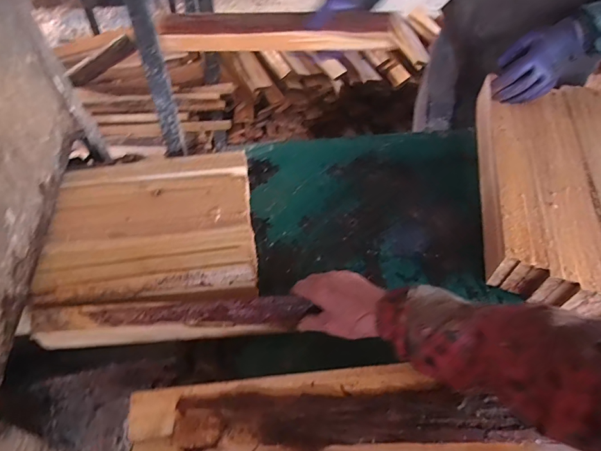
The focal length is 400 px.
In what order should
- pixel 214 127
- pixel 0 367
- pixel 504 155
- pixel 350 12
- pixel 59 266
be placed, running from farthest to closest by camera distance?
pixel 214 127 > pixel 350 12 > pixel 504 155 > pixel 59 266 > pixel 0 367

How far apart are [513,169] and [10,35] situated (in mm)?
748

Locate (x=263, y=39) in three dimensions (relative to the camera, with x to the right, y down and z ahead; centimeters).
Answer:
(-7.9, -39.9, 85.5)

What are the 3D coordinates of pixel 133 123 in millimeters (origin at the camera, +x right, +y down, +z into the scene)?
(-496, -303, 1185)

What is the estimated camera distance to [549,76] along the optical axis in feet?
2.418

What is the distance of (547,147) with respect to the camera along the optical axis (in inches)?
28.25

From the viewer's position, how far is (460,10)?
2.837ft

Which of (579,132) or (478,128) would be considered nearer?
(579,132)

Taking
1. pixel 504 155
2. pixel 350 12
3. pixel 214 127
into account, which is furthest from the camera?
pixel 214 127

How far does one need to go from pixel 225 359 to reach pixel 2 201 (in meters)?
0.329

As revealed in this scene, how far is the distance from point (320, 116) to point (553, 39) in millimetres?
986

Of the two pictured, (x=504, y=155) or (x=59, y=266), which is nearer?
(x=59, y=266)

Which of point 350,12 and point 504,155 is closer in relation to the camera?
point 504,155

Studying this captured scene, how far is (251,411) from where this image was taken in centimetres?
42.8

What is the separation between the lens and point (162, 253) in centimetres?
51.9

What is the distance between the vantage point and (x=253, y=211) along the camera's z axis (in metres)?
0.697

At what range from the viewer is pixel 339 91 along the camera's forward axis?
5.030 ft

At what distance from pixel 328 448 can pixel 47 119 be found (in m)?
0.542

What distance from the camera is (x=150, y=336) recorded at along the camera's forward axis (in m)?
0.505

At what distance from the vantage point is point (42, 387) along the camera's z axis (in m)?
0.492

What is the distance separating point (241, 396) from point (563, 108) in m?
0.792

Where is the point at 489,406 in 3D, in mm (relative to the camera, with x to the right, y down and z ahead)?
(203, 195, 428)

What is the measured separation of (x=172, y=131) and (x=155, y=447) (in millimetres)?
596
